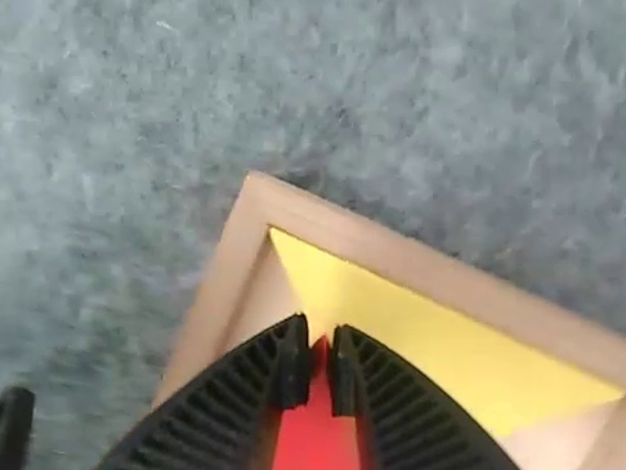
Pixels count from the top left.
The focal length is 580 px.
What distance is the yellow triangle seen at (x=450, y=349) from the camera at? Roughly is fine.
Answer: It's about 140 mm away.
For this image, determine the depth of point (x=403, y=460). Roughly is fine.
Answer: Roughly 87 mm.
Please report the distance between the lens and point (x=612, y=36). Roughly is fine.
Answer: 132 mm from the camera.
Next, the distance between the yellow triangle seen at (x=450, y=349) and point (x=612, y=36). Roughly is fine.
Answer: I get 83 mm.
I need the actual distance from point (x=568, y=93) to point (x=531, y=153), not the on-screen one. Roughly is fine.
Answer: I'd say 16 mm.
How much distance separates the camera from point (x=421, y=398)? Roughly is fine.
Answer: About 100 mm from the camera.
Of point (x=531, y=153) and point (x=242, y=430), which is a longer way from the camera?
Answer: It's point (x=531, y=153).
What's the range from the camera to point (x=1, y=235)? Roughly is fine.
Answer: I'd estimate 159 mm.
